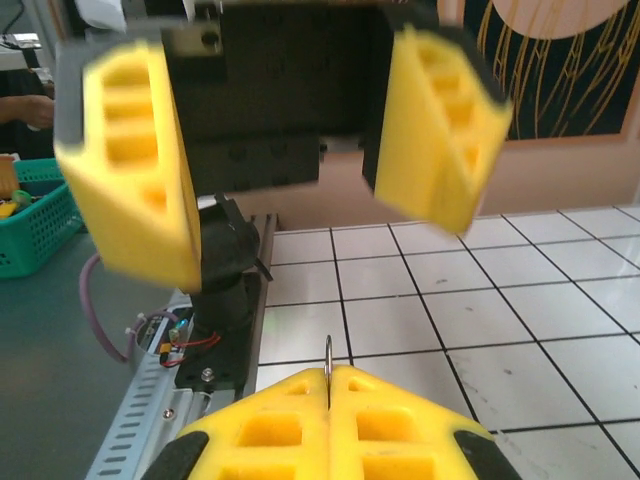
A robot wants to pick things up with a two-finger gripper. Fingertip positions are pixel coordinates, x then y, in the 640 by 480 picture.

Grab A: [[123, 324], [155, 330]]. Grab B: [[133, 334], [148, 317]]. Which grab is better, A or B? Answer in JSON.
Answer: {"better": "A", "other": "too_narrow"}

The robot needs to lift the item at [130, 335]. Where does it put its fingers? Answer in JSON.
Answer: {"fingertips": [[130, 323], [151, 328]]}

